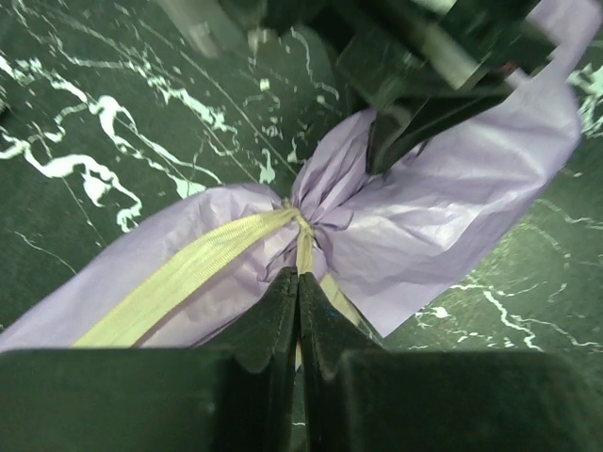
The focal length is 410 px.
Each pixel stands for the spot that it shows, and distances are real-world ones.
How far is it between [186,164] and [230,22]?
180mm

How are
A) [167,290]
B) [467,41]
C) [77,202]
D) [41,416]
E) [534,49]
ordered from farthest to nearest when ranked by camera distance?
[77,202] > [167,290] > [534,49] > [467,41] > [41,416]

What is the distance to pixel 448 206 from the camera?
202 millimetres

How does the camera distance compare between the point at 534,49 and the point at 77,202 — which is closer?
the point at 534,49

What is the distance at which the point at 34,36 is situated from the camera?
0.872 ft

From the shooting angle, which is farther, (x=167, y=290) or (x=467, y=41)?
(x=167, y=290)

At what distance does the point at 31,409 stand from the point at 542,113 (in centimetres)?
25.2

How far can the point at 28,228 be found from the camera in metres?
0.257

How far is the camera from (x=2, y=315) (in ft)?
0.835

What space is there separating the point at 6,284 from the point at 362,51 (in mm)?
262

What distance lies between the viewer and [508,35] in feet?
0.362

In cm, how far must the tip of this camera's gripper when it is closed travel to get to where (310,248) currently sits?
5.7

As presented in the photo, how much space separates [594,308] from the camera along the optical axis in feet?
0.755

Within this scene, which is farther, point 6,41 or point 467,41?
point 6,41

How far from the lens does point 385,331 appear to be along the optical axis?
23.7 centimetres

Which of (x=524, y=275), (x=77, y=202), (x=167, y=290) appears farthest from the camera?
(x=77, y=202)

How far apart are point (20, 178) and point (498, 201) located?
286 millimetres

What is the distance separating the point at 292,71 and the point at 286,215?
0.102 m

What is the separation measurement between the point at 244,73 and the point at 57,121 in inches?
4.91

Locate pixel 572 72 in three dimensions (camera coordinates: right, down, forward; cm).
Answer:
(16.1, -9.2, 23.9)

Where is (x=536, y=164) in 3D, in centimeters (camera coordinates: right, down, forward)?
(12.1, -3.2, 20.7)

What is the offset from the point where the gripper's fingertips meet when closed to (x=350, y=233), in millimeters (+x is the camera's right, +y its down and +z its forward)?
(26, -16, 53)

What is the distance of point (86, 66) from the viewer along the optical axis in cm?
26.2

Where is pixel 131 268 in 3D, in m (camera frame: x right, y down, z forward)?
(-0.083, 0.021, 0.199)

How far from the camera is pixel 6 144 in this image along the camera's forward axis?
26.2 cm

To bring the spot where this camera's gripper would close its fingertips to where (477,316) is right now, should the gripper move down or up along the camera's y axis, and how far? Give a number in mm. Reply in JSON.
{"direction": "down", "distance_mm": 34}

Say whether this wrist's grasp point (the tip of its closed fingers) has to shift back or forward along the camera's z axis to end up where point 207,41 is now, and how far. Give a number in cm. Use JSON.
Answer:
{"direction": "back", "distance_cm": 6.2}
